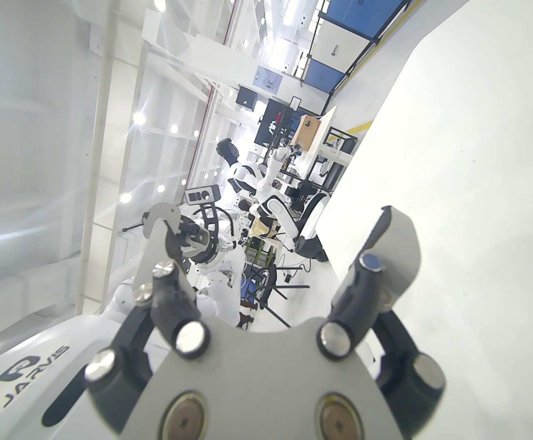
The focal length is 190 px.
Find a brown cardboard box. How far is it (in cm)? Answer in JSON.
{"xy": [308, 127], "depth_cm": 199.5}
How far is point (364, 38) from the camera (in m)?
3.17
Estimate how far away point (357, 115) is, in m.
2.85
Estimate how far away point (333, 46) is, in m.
3.54
